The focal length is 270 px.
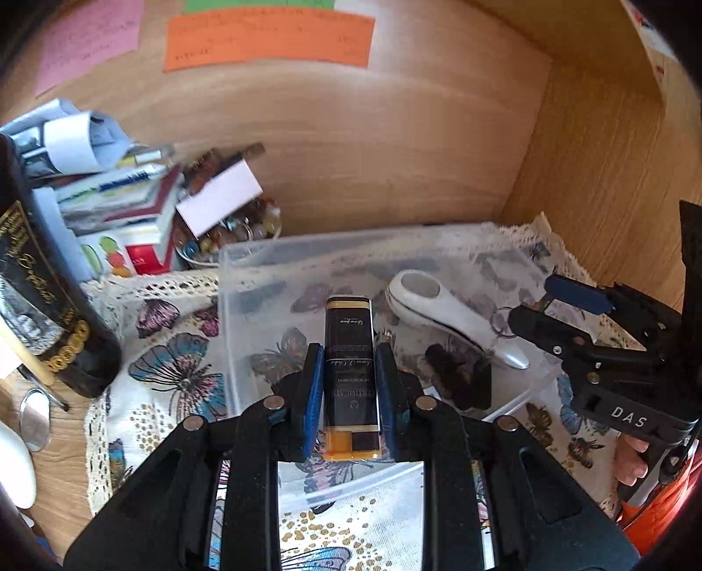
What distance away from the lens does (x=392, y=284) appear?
22.4 centimetres

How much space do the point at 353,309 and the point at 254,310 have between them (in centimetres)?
12.3

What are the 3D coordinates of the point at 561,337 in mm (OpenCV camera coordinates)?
(108, 27, 105)

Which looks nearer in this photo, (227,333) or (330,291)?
(227,333)

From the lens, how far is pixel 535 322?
0.402ft

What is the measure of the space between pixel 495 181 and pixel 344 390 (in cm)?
42.9

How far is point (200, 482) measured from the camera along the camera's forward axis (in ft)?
0.15

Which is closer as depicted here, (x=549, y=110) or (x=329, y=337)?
(x=329, y=337)

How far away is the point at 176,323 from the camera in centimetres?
18.4

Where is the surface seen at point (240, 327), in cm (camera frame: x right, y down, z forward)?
(-9.0, 3.5, 20.5)

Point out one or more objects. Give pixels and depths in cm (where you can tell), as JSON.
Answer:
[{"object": "butterfly cloth", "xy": [176, 378], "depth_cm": 15.5}, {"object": "dark wine bottle", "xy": [40, 303]}, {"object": "small mirror", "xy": [33, 417]}, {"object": "clear plastic bin", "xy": [246, 259]}]

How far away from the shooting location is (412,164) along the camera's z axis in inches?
12.64

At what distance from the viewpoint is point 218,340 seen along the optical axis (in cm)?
19.0

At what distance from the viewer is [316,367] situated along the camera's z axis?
0.10 meters

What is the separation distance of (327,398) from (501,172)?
44.3 centimetres

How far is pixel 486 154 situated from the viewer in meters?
0.34

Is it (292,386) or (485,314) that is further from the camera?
(485,314)

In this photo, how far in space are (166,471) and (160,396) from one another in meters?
0.13
